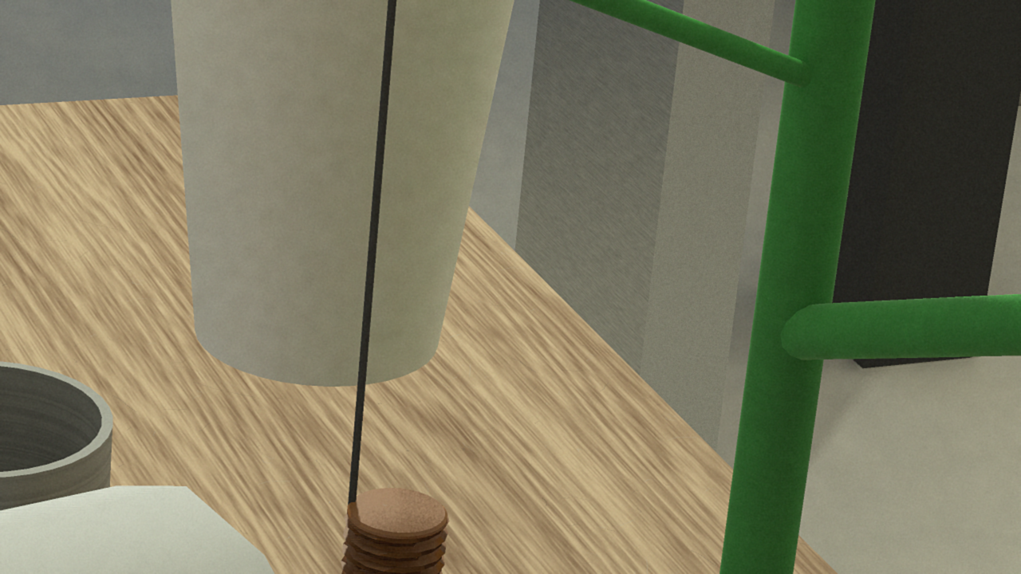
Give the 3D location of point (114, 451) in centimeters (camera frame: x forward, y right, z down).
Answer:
(107.4, -13.3, 5.5)

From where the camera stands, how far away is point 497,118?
3264mm

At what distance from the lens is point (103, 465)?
856 millimetres

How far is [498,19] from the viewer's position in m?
0.745

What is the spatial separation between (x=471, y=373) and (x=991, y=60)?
160.6 centimetres

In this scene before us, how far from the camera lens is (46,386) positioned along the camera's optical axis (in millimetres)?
888

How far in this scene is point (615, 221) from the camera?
88.02 inches

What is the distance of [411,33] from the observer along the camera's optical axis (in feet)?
2.377

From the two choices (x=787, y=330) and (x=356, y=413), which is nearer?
(x=356, y=413)

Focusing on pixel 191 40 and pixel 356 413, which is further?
pixel 191 40

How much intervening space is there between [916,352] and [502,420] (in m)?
0.491

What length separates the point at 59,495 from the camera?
84.0 centimetres

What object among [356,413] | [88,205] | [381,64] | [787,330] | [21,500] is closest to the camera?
[356,413]

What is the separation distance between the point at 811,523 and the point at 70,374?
143.3 centimetres

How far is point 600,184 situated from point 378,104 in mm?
1526

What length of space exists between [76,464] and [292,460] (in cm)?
24.2

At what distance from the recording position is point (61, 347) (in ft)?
3.756

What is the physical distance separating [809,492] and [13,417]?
1697 millimetres

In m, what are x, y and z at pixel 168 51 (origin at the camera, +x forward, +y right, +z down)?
(3.359, -0.360, -0.248)

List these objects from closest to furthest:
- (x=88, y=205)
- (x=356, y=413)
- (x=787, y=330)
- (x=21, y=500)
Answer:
1. (x=356, y=413)
2. (x=787, y=330)
3. (x=21, y=500)
4. (x=88, y=205)

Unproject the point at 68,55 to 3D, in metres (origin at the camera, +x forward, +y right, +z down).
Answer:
(3.320, -0.459, -0.241)

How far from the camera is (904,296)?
2.756 meters
